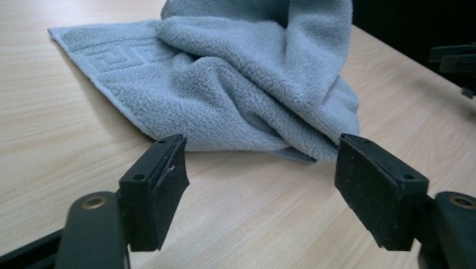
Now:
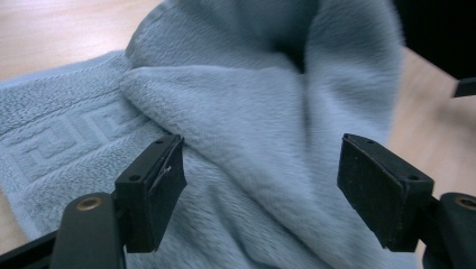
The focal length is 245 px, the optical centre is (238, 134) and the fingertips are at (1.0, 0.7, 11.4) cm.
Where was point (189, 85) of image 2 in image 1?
[205, 27]
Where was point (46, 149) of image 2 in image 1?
[109, 59]
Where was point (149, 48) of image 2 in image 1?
[179, 5]
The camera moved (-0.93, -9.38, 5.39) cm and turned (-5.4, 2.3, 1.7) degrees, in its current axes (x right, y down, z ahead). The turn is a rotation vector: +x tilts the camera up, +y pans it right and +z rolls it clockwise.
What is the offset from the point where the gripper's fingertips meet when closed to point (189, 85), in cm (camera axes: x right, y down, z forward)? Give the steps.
Match in image 1: (205, 27)
Lens distortion: small
Without the rotation = (205, 27) rotated by (5.4, -2.3, -1.7) degrees = (189, -1)
Parallax in y = -1 - 85 = -86 px
Pixels from centre = -1 - 134 = -135 px
Depth = (focal length * move down - pixels from centre * move ahead) / parallax = (245 * (-9.38) - (-135) * 5.39) / (-86) = (-2298.1 - (-727.65)) / (-86) = -1570.45 / (-86) = 18.3 cm
Right of the camera = (x - centre x) * depth / focal length = (189 - 238) * 18.3 / 245 = -3.7 cm
Down from the camera = (y - centre y) * depth / focal length = (85 - 134) * 18.3 / 245 = -3.7 cm
Offset = (right, down, depth) - fingertips = (-3.7, -3.7, 18.3) - (1.0, 0.7, 11.4) = (-4.7, -4.4, 6.9) cm
Between the fingers? no
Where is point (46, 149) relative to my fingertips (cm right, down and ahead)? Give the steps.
Match in image 1: (109, 59)
Lens distortion: small
Without the rotation = (109, 59) rotated by (5.4, -2.3, -1.7) degrees = (89, 35)
Parallax in y = 35 - 149 = -114 px
Pixels from centre = 35 - 134 = -99 px
Depth = (focal length * move down - pixels from centre * move ahead) / parallax = (245 * (-9.38) - (-99) * 5.39) / (-114) = (-2298.1 - (-533.61)) / (-114) = -1764.49 / (-114) = 15.5 cm
Right of the camera: about -12.3 cm
Down from the camera: about 1.0 cm
Offset = (right, down, depth) - fingertips = (-12.3, 1.0, 15.5) - (1.0, 0.7, 11.4) = (-13.3, 0.3, 4.1) cm
Between the fingers? no
